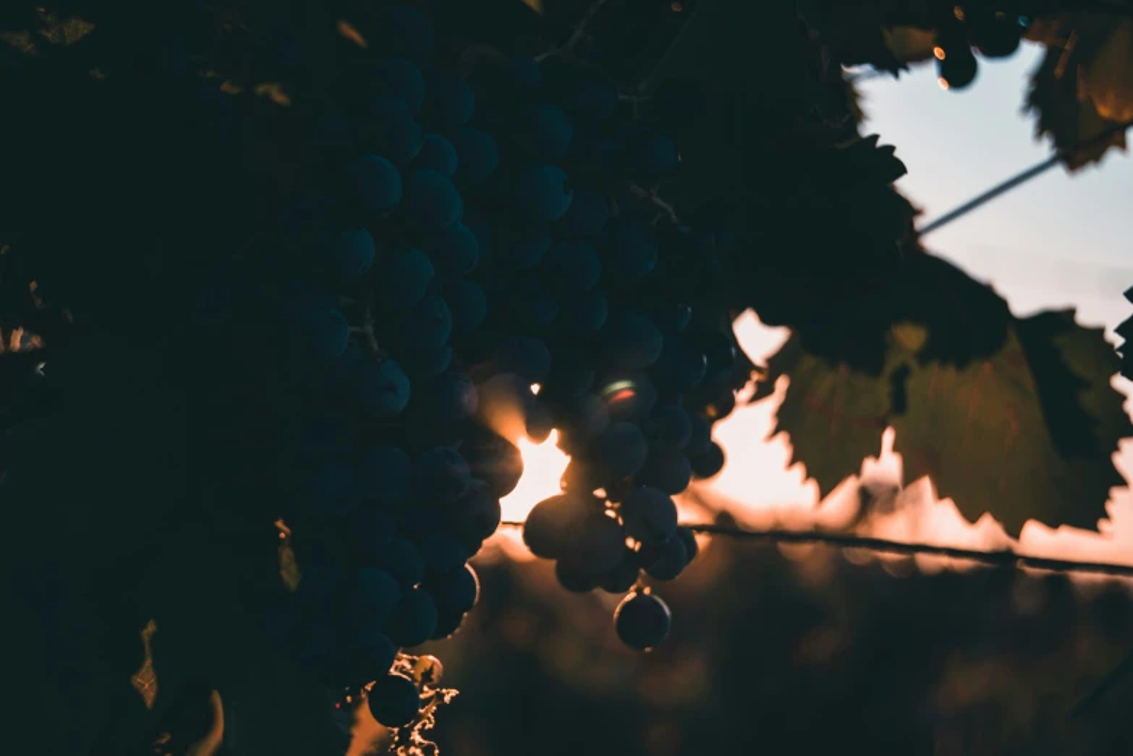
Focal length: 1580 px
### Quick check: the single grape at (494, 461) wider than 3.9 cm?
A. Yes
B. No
B.

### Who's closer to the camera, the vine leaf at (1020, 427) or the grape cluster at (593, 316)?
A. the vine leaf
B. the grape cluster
B.

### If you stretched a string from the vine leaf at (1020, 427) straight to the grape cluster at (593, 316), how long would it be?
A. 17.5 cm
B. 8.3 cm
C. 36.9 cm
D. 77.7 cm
A.

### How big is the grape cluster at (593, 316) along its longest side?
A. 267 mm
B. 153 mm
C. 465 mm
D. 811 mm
B.

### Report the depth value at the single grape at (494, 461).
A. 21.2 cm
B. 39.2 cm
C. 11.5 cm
B.

